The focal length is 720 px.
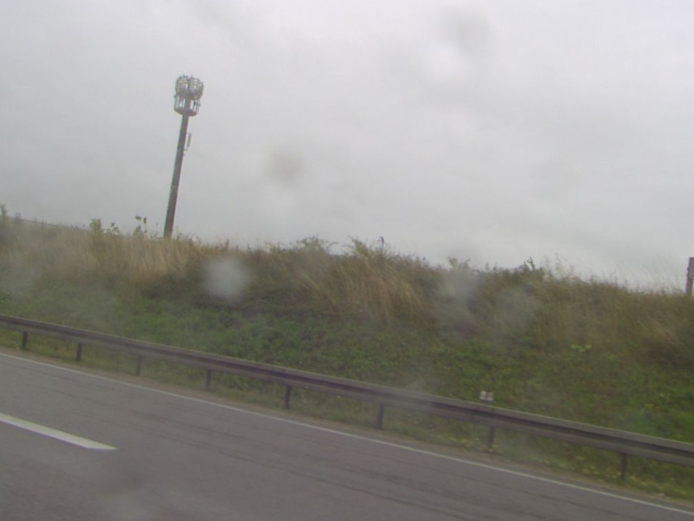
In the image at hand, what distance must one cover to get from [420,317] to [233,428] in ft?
29.2

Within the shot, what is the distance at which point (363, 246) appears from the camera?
28.2 metres

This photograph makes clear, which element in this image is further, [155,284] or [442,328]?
[155,284]

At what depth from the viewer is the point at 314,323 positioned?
18.2m

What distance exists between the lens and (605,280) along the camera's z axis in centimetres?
1721

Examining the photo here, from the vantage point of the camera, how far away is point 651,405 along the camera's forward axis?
43.5 ft

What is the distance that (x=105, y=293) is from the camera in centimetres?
2214

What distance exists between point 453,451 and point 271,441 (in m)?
3.11

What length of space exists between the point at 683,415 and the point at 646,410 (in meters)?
0.61

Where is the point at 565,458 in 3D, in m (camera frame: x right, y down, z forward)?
(3.68, 3.21, 12.09)

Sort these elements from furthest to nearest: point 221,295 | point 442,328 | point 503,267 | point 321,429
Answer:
1. point 221,295
2. point 503,267
3. point 442,328
4. point 321,429

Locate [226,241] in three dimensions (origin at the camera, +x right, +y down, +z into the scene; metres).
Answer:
(-3.74, -0.55, 22.31)

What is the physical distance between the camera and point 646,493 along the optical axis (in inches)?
361

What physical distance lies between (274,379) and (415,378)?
343cm

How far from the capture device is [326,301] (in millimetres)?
18914

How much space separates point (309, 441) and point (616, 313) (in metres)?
9.48

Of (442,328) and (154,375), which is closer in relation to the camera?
(154,375)

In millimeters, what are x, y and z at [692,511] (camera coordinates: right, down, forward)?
(3877, 2714, 8059)

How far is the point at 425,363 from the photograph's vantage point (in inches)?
622

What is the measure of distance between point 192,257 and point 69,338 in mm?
6044

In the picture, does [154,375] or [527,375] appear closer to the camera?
[527,375]

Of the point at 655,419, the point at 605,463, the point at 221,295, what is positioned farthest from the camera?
the point at 221,295

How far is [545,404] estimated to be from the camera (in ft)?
45.2
